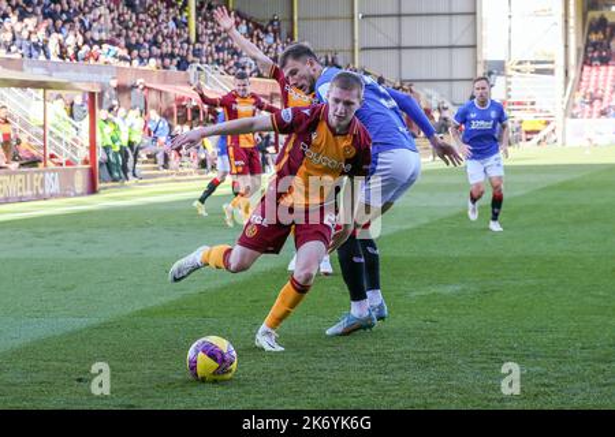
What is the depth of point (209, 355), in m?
7.371
